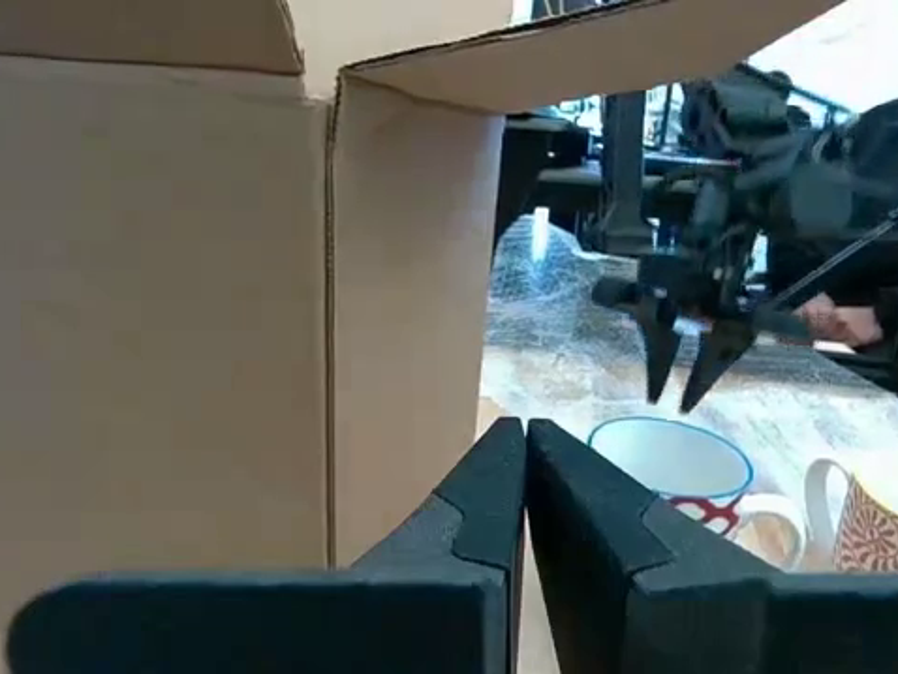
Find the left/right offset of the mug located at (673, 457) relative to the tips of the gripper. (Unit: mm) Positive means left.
-100

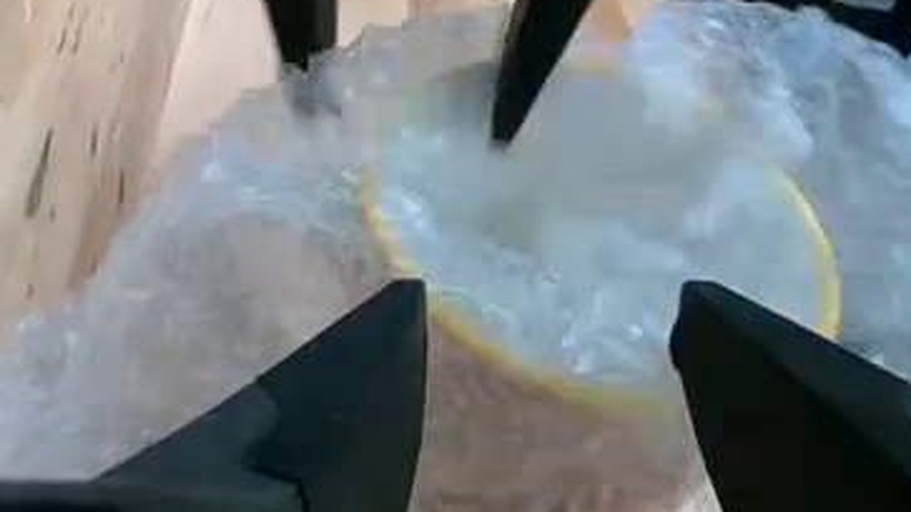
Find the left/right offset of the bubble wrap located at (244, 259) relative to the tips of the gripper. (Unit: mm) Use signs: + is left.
52

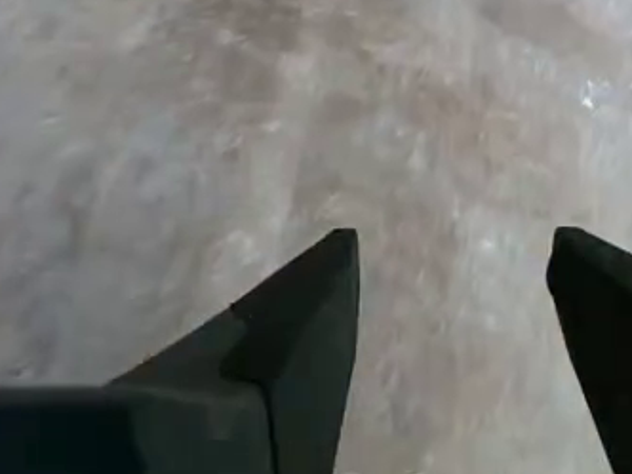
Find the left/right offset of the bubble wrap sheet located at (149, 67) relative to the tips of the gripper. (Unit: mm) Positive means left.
77

